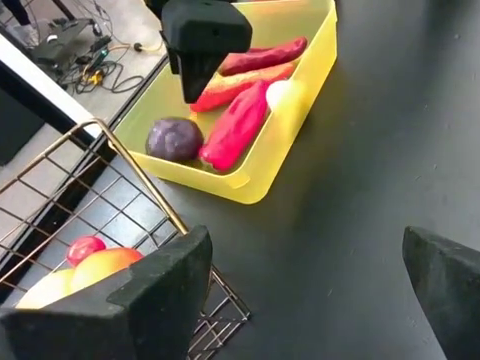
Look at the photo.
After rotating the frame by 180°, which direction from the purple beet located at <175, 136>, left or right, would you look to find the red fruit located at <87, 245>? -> right
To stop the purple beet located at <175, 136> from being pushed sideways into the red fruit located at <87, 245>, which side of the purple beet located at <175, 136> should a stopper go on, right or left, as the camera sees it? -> left
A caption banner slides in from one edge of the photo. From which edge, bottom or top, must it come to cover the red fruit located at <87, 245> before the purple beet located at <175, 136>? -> bottom
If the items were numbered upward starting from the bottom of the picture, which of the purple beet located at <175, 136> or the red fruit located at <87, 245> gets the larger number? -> the purple beet
